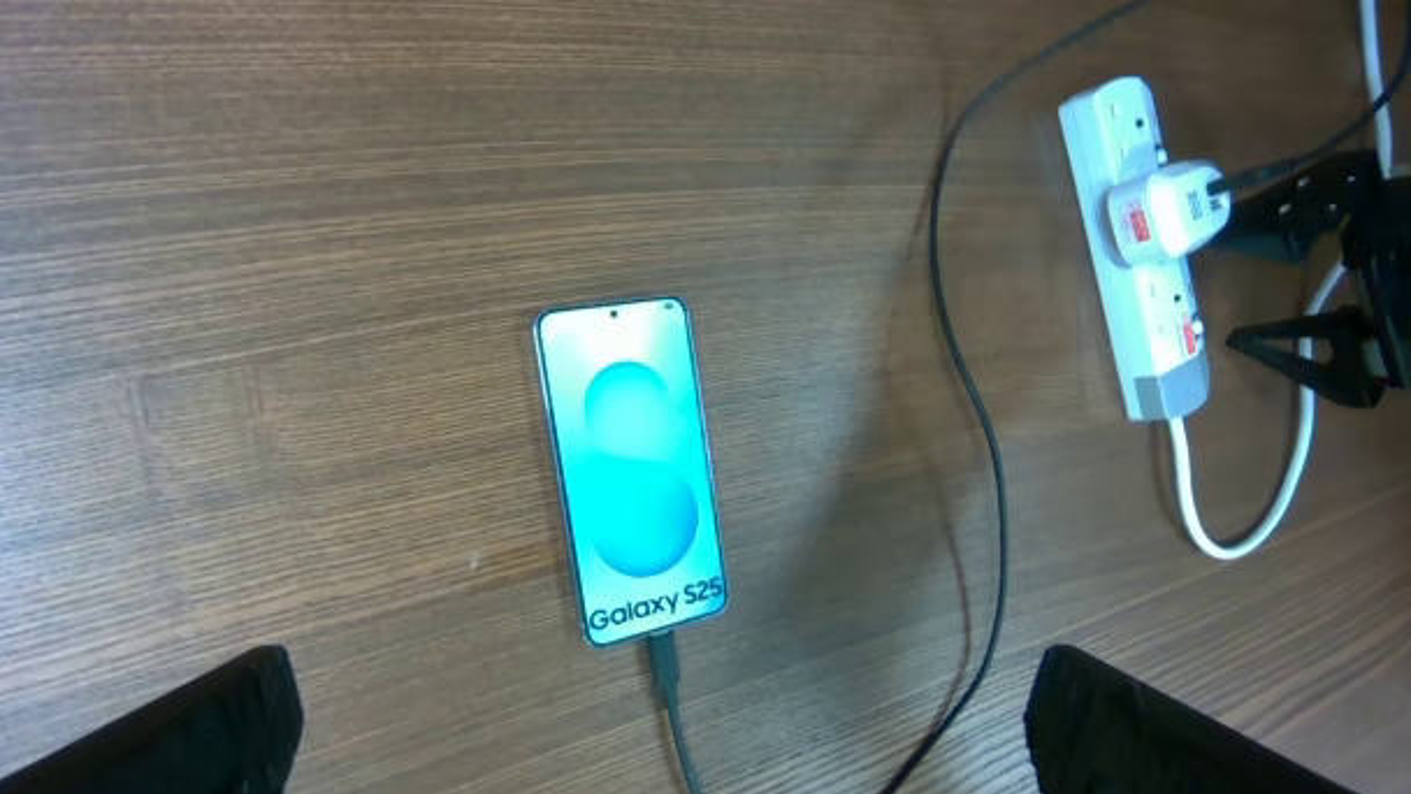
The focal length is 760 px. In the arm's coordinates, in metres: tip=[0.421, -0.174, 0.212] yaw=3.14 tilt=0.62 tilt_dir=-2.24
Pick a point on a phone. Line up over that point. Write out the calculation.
Phone: pixel (618, 374)
Going straight down, the gripper lands at: (438, 513)
Gap right in the image ≈ 0.073 m
Gap up in the image ≈ 0.057 m
Image right, in the arm's axes = (cos(yaw), sin(yaw)) = (cos(3.14), sin(3.14)) = (-1.000, 0.002)
Image up, in the arm's axes = (-sin(yaw), cos(yaw)) = (-0.002, -1.000)
Move = gap right * image right + gap up * image up = 0.073 * (-1.000, 0.002) + 0.057 * (-0.002, -1.000) = (-0.073, -0.057) m
Target = tip + move = (0.421, -0.174) + (-0.073, -0.057) = (0.348, -0.231) m
Length of the move = sqrt((-0.073)^2 + (-0.057)^2) = 0.093 m
Lined up before the move (within 0.02 m)? 0.093 >= 0.02, so no
